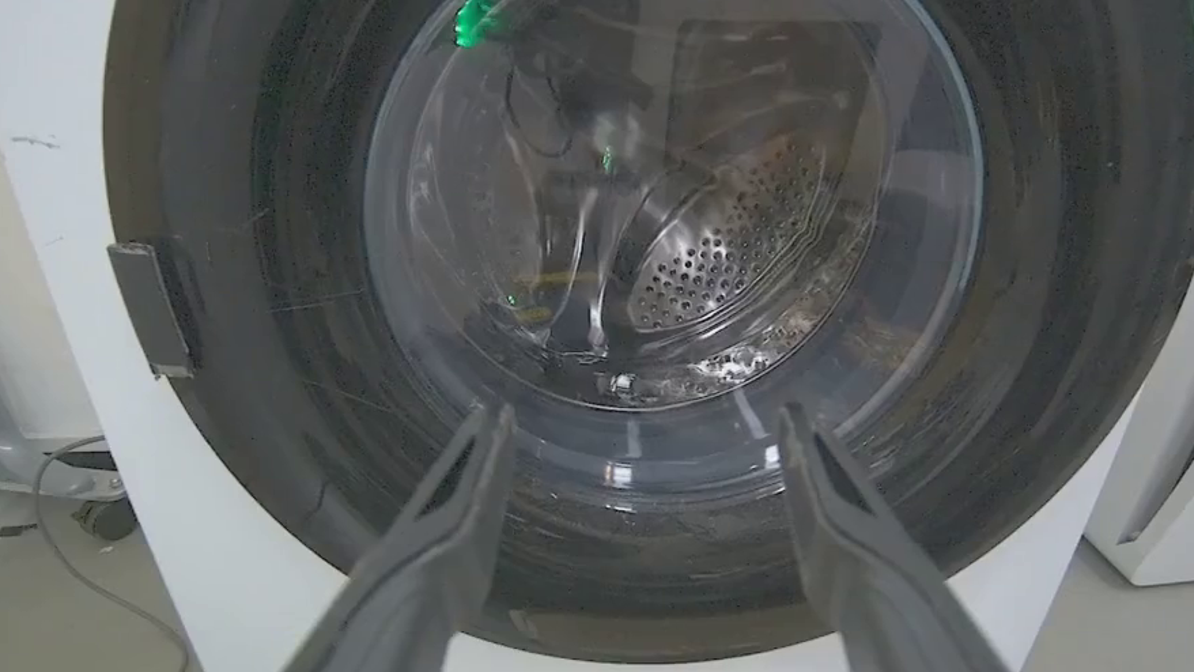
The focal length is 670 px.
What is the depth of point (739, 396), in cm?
42.0
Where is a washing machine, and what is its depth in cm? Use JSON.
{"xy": [752, 216], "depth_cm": 38.4}
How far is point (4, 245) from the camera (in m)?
0.779
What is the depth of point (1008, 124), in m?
0.313
